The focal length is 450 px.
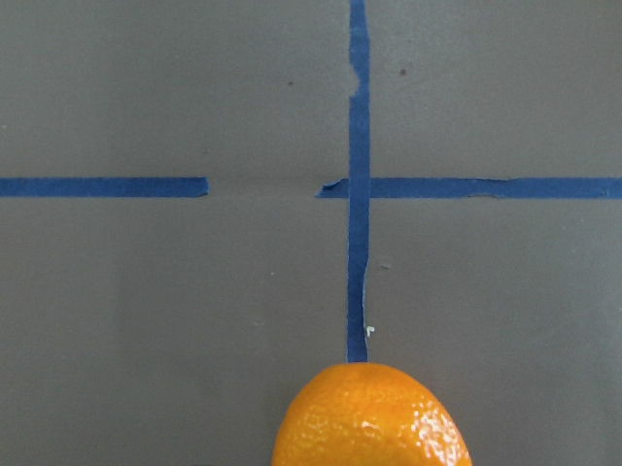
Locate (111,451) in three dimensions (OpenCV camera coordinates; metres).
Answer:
(-0.092, 0.101, 0.206)

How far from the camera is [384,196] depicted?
0.213 m

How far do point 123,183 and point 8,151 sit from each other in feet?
0.205

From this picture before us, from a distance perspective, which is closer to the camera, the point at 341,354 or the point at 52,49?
the point at 341,354

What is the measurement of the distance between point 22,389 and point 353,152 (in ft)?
0.631

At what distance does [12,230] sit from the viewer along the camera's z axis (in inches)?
8.63

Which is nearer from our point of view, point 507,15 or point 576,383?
point 576,383

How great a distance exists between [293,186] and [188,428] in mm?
122

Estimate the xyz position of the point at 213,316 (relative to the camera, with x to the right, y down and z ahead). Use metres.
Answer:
(-0.046, 0.040, 0.210)

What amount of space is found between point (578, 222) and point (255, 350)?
0.161 meters

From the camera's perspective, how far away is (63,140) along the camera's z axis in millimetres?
223

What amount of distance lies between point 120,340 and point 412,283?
13.9 centimetres

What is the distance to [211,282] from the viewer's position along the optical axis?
0.212 metres

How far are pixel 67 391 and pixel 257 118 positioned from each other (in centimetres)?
15.7

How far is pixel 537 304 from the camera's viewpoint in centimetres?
20.4

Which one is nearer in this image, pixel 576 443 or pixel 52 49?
pixel 576 443

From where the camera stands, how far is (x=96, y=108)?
0.224 metres

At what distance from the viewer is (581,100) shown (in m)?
0.213

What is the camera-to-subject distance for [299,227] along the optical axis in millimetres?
213

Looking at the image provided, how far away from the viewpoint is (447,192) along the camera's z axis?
211mm

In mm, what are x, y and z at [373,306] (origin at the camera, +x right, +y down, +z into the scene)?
(28, 35, 207)
